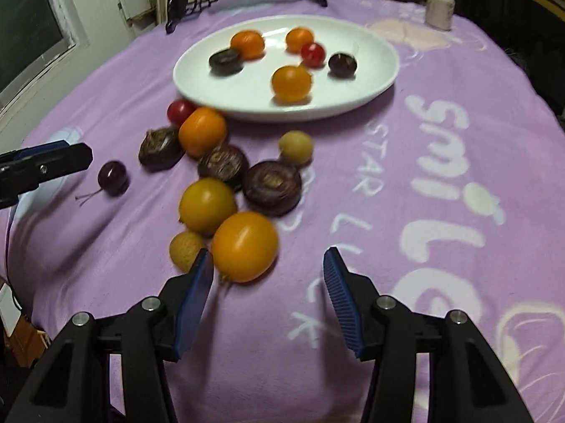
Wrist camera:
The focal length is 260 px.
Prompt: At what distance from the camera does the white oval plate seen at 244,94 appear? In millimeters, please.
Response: 252 mm or so.

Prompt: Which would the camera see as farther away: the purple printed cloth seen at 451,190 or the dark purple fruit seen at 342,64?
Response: That's the dark purple fruit.

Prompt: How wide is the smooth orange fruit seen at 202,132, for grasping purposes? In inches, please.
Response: That'd be about 1.6 in.

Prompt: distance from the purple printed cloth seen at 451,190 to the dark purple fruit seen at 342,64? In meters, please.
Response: Best guess: 0.163 m.

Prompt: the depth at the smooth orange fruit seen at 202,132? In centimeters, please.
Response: It's roughly 18.8 cm from the lens.

